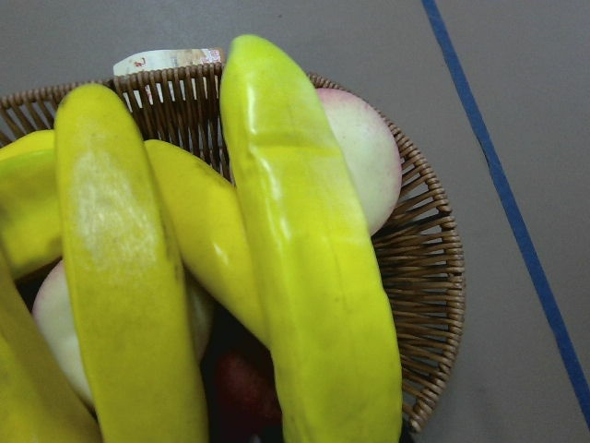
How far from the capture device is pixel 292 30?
0.969ft

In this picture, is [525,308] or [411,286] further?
[525,308]

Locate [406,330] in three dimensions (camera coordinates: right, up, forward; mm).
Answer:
(60, -61, 234)

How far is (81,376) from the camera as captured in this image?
0.164 m

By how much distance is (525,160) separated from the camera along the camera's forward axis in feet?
0.951

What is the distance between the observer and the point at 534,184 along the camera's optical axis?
286 mm

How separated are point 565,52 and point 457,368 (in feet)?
0.794

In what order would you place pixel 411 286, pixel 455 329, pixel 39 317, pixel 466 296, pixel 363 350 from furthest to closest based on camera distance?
pixel 466 296, pixel 411 286, pixel 455 329, pixel 39 317, pixel 363 350

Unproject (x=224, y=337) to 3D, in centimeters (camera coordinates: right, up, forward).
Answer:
(-3.1, -5.1, 18.6)

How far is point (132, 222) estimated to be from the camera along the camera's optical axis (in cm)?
15.0

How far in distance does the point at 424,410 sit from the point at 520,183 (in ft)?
0.548

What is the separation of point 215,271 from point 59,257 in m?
0.085

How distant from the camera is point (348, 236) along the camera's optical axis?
0.128m

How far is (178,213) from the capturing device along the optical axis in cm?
17.1

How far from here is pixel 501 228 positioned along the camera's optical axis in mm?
278

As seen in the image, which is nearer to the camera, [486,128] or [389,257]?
[389,257]

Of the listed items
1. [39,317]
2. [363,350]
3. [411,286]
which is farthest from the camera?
[411,286]

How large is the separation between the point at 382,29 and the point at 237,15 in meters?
0.102

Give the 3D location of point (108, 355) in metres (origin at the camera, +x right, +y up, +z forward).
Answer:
(-0.061, -0.044, 0.139)

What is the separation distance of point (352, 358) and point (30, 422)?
0.342 ft

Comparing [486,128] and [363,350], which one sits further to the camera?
[486,128]

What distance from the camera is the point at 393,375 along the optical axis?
0.410 ft

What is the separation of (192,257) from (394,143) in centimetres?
10.5
